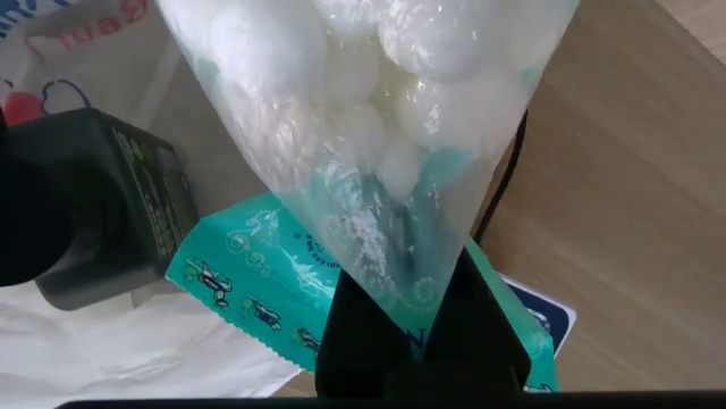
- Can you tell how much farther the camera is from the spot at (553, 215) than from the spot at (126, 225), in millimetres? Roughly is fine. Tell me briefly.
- 198 millimetres.
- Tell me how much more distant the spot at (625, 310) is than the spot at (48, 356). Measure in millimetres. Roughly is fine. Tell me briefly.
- Depth difference is 167 millimetres.
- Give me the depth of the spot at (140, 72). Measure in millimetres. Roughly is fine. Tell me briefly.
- Looks like 200 millimetres.
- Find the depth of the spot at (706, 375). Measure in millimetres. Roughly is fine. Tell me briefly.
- I'd estimate 368 millimetres.
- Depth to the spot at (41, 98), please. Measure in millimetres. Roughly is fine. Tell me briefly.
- Looks like 190 millimetres.
